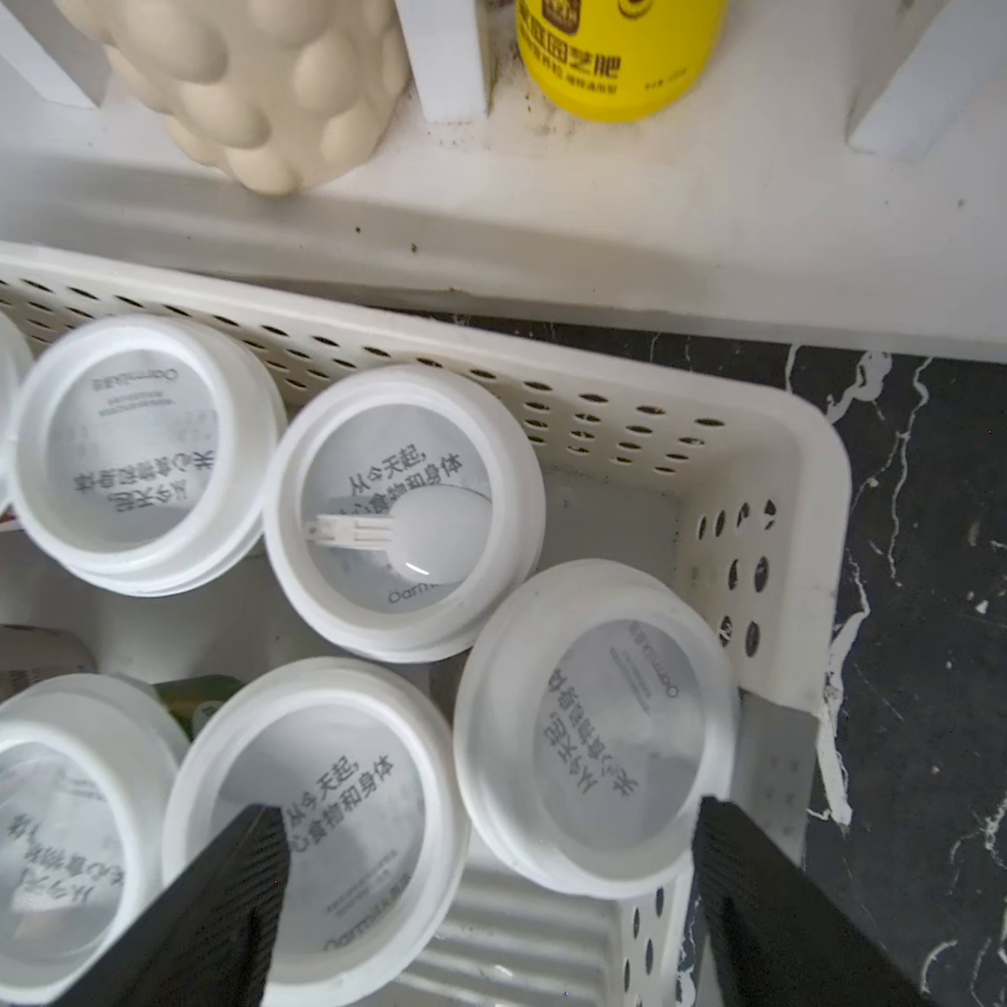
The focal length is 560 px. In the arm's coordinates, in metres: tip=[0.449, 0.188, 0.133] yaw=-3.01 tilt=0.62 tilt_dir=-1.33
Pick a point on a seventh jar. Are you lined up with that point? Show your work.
Seventh jar: at (594, 738)
Spot straight below the gripper: (504, 780)
Offset right in the picture ≈ 0.020 m
Offset up in the picture ≈ 0.007 m
Picture right, in the arm's axes = (cos(yaw), sin(yaw)) = (cos(-3.01), sin(-3.01)) = (-0.991, -0.131)
Picture up, in the arm's axes = (-sin(yaw), cos(yaw)) = (0.131, -0.991)
Move = offset right × picture right + offset up × picture up = 0.020 × (-0.991, -0.131) + 0.007 × (0.131, -0.991) = (-0.019, -0.010) m
New position = tip + move = (0.449, 0.188) + (-0.019, -0.010) = (0.430, 0.178) m
Distance to move = √((-0.019)² + (-0.010)²) = 0.021 m
Lined up (within 0.02 m)? 0.021 ≥ 0.02, so no
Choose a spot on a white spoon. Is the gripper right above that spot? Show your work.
White spoon: at (409, 531)
Spot straight below the gripper: (504, 780)
Offset right in the picture ≈ -0.024 m
Offset up in the picture ≈ 0.053 m
Picture right, in the arm's axes = (cos(yaw), sin(yaw)) = (cos(-3.01), sin(-3.01)) = (-0.991, -0.131)
Picture up, in the arm's axes = (-sin(yaw), cos(yaw)) = (0.131, -0.991)
Move = offset right × picture right + offset up × picture up = -0.024 × (-0.991, -0.131) + 0.053 × (0.131, -0.991) = (0.031, -0.049) m
New position = tip + move = (0.449, 0.188) + (0.031, -0.049) = (0.480, 0.139) m
Distance to move = √(0.031² + (-0.049)²) = 0.058 m
Lined up (within 0.02 m)? 0.058 ≥ 0.02, so no
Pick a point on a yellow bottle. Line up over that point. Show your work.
Yellow bottle: at (616, 62)
Spot straight below the gripper: (504, 780)
Offset right in the picture ≈ 0.033 m
Offset up in the picture ≈ 0.193 m
Picture right, in the arm's axes = (cos(yaw), sin(yaw)) = (cos(-3.01), sin(-3.01)) = (-0.991, -0.131)
Picture up, in the arm's axes = (-sin(yaw), cos(yaw)) = (0.131, -0.991)
Move = offset right × picture right + offset up × picture up = 0.033 × (-0.991, -0.131) + 0.193 × (0.131, -0.991) = (-0.007, -0.196) m
New position = tip + move = (0.449, 0.188) + (-0.007, -0.196) = (0.442, -0.008) m
Distance to move = √((-0.007)² + (-0.196)²) = 0.196 m
Lined up before moving (within 0.02 m)? 0.196 ≥ 0.02, so no
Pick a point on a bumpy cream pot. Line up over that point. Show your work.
Bumpy cream pot: at (267, 96)
Spot straight below the gripper: (504, 780)
Offset right in the picture ≈ -0.076 m
Offset up in the picture ≈ 0.180 m
Picture right, in the arm's axes = (cos(yaw), sin(yaw)) = (cos(-3.01), sin(-3.01)) = (-0.991, -0.131)
Picture up, in the arm's axes = (-sin(yaw), cos(yaw)) = (0.131, -0.991)
Move = offset right × picture right + offset up × picture up = -0.076 × (-0.991, -0.131) + 0.180 × (0.131, -0.991) = (0.099, -0.168) m
New position = tip + move = (0.449, 0.188) + (0.099, -0.168) = (0.548, 0.020) m
Distance to move = √(0.099² + (-0.168)²) = 0.195 m
Lined up before moving (within 0.02 m)? 0.195 ≥ 0.02, so no
